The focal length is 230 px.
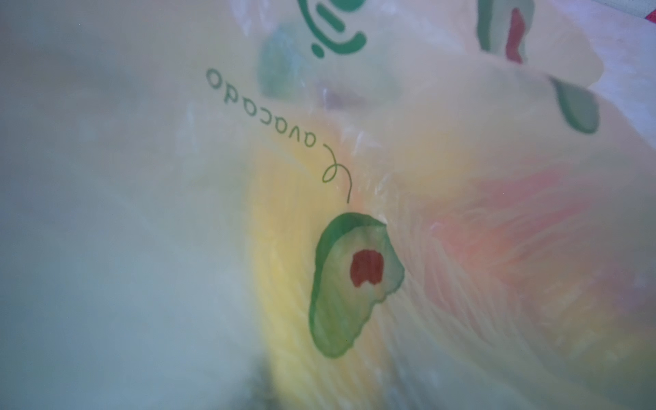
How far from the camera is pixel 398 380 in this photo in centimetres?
6.2

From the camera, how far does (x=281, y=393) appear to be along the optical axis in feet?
0.201

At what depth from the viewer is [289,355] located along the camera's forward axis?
0.234ft

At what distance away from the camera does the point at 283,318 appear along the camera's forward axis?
155 millimetres

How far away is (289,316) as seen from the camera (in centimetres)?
15.6
